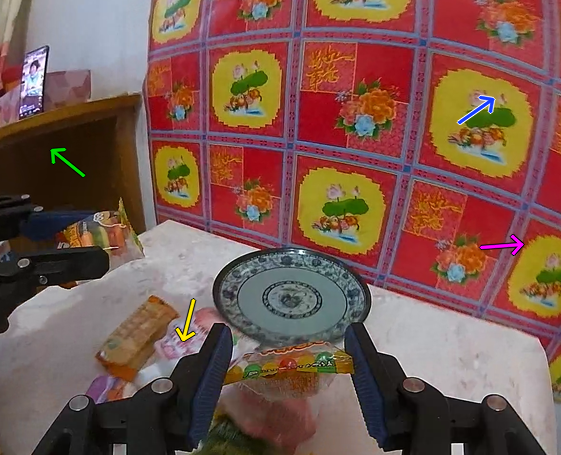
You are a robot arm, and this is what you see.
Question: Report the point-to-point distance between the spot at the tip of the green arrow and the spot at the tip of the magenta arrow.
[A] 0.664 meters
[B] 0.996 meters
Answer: B

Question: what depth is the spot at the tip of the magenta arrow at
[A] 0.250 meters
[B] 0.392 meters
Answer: A

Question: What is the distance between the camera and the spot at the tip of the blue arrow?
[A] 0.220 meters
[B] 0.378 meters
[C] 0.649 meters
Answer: A

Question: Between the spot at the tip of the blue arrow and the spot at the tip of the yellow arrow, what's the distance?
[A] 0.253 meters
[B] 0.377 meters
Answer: B

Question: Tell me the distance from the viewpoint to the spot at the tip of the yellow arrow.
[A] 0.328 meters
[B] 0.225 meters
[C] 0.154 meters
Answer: B

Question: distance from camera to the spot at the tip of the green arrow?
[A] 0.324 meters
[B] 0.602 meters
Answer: B

